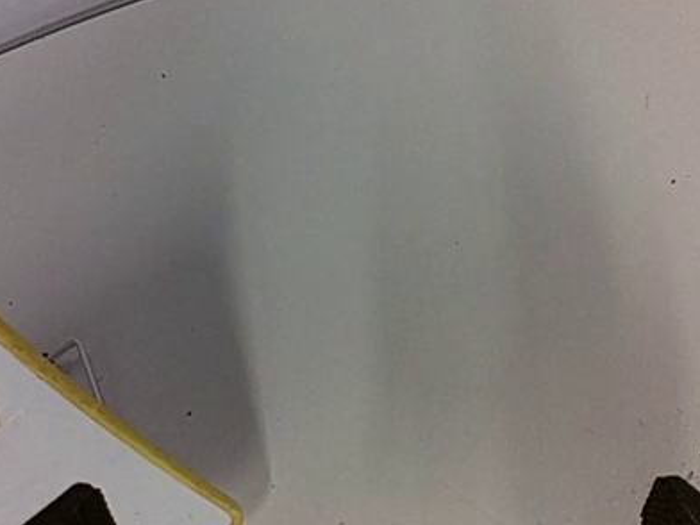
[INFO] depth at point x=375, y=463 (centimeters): 29.9
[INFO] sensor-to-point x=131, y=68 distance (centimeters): 46.1
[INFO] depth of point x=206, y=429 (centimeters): 33.2
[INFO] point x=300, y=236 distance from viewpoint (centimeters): 35.7
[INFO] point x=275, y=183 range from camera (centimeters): 37.6
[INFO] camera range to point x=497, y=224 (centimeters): 32.3
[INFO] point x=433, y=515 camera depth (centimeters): 28.2
